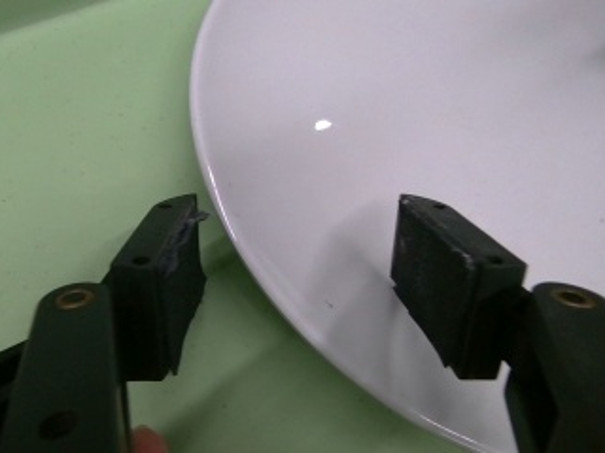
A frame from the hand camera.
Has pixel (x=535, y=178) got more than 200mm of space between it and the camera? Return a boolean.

False

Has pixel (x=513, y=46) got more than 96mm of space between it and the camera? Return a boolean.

True

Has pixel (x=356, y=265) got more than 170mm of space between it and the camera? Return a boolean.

False

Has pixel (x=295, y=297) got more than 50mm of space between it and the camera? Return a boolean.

True

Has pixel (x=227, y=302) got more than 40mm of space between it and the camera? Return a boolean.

True

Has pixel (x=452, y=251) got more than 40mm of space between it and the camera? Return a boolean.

True

